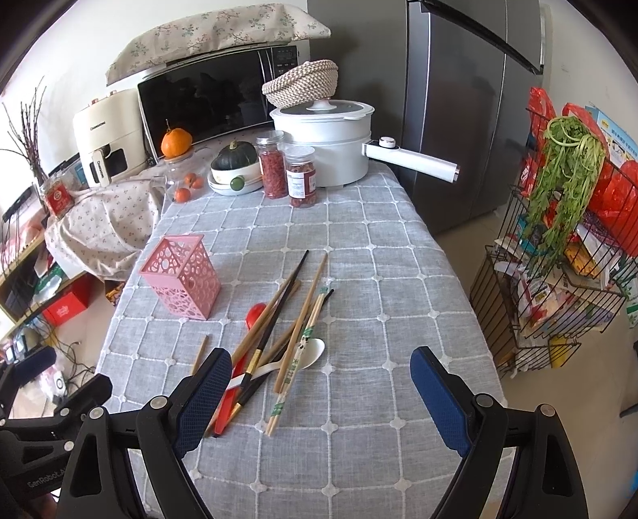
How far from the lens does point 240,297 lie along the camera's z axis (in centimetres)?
35.0

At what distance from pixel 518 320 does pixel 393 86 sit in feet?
2.08

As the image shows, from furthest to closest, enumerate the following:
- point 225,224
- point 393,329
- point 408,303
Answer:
point 225,224 → point 408,303 → point 393,329

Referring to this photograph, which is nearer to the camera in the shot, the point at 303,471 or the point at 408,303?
the point at 303,471

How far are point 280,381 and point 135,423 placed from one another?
0.20m

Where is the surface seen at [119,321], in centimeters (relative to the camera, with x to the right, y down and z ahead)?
(-34.6, 9.7, 32.0)

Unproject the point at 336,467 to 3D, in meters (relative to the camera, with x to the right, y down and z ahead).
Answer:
(0.017, 0.200, 0.180)

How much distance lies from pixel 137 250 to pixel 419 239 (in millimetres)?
793

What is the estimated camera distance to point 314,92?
43.9 cm

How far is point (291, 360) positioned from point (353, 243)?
0.23 m

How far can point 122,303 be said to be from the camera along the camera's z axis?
0.35 metres

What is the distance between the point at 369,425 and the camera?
0.691 feet

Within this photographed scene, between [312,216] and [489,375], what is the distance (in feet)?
1.33

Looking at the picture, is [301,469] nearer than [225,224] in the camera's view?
Yes

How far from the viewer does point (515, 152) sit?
2.620ft

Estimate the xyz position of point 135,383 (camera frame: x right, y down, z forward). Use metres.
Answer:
(-0.257, 0.164, 0.244)

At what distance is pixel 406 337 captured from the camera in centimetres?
28.8

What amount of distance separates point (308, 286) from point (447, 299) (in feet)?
0.67

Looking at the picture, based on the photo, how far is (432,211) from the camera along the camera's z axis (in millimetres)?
751

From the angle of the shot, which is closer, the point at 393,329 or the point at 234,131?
the point at 393,329

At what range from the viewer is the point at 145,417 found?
0.05 meters

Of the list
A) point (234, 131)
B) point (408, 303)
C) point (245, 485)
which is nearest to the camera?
point (245, 485)

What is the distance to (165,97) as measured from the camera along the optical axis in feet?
1.49
